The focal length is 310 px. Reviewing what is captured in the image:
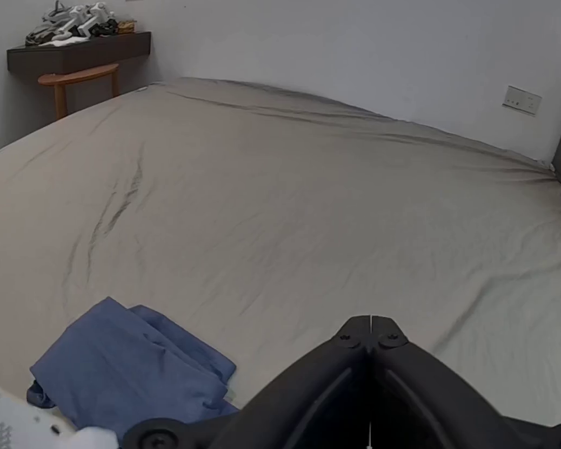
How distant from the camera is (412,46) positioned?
3.465ft

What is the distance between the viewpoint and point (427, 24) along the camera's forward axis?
0.98m

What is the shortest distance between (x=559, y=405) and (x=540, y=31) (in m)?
1.37

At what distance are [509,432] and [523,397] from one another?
42.1cm

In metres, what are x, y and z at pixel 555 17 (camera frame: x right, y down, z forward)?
(1.078, -0.871, 0.690)

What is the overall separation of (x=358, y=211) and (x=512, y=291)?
36.3 centimetres

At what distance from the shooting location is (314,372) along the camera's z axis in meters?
0.08

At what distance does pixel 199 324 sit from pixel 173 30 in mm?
1644

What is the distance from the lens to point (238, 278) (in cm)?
49.0

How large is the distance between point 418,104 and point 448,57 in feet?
0.85

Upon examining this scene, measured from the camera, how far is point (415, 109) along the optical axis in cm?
119.8

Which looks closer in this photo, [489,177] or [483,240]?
[483,240]

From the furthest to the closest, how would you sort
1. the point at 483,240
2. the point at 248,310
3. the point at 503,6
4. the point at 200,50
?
1. the point at 200,50
2. the point at 503,6
3. the point at 483,240
4. the point at 248,310

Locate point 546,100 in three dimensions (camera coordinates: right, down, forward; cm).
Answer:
(113.7, -54.1, 90.0)

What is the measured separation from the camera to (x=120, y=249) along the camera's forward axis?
1.703 ft

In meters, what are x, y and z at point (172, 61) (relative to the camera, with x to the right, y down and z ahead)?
(-0.673, -0.878, 1.553)

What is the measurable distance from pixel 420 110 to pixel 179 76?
52.04 inches

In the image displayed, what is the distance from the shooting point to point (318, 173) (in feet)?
2.56

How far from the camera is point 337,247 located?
55.6 centimetres

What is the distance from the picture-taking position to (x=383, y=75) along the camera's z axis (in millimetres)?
1174

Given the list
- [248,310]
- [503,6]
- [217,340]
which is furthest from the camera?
[503,6]

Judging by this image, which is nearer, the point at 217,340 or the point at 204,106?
the point at 217,340

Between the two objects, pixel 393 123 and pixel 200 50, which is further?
pixel 200 50
